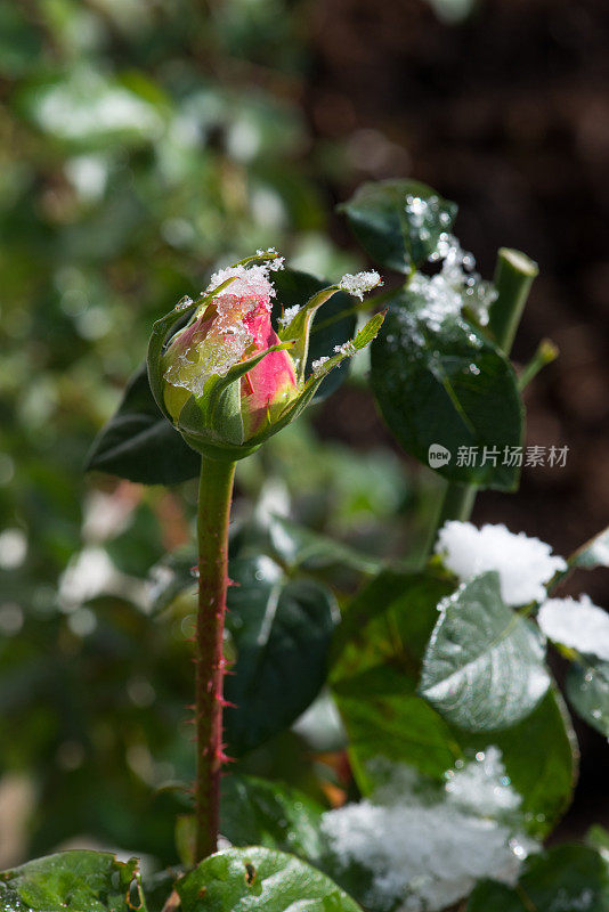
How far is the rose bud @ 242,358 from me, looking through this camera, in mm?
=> About 170 millimeters from the camera.
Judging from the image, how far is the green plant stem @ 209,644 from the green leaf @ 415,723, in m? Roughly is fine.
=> About 0.07 meters.
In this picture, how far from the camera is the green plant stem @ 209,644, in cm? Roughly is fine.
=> 19 centimeters.
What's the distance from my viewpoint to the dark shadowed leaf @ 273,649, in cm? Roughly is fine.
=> Its depth is about 24 centimeters.
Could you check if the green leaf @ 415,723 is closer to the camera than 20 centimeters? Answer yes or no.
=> No.
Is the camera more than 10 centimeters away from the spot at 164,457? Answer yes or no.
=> Yes.
